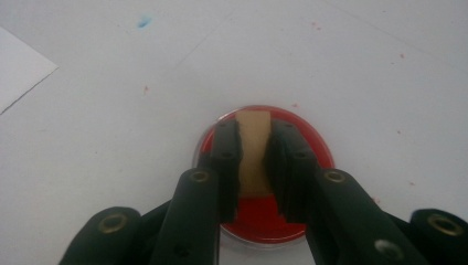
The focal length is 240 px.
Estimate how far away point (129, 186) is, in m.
0.134
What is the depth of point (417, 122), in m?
0.170
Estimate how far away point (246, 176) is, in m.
0.096
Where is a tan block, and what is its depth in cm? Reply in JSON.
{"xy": [254, 149], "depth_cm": 9.9}
